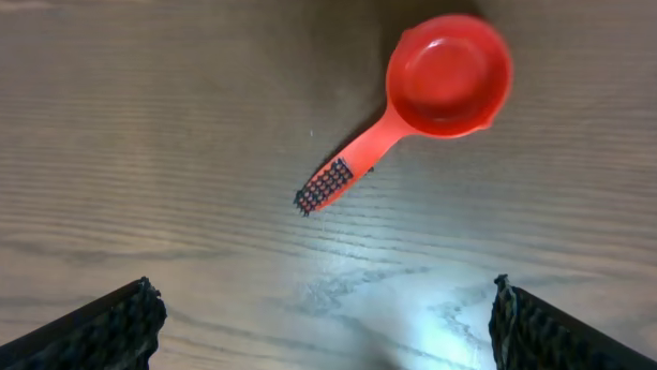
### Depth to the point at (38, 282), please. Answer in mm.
303 mm, roughly.

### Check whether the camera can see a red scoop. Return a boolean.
true

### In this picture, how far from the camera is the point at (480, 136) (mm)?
Its depth is about 217 mm.

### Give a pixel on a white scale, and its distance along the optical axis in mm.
I can't spot any white scale.

